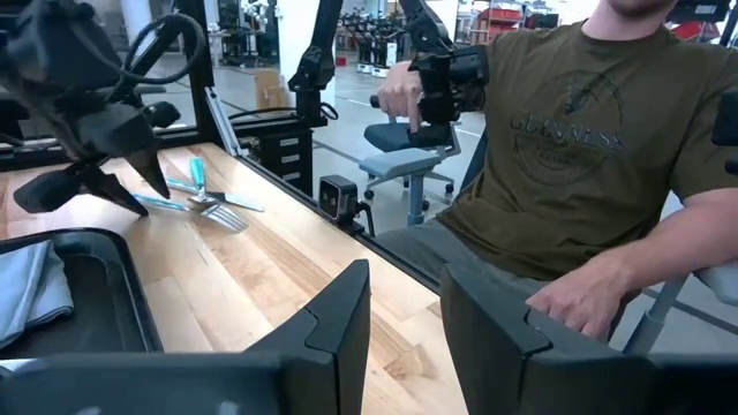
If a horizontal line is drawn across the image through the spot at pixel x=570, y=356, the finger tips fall above it.
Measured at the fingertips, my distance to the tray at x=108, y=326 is 12 inches.
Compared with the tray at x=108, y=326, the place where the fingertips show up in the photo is higher.
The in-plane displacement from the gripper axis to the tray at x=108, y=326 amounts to 9 inches left and 5 inches down.
